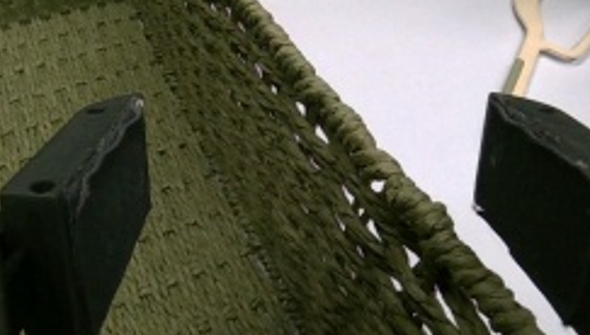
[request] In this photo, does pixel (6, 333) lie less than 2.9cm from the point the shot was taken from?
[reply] Nope
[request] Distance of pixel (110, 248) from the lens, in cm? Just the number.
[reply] 8.5
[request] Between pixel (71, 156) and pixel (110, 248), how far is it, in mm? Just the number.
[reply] 16
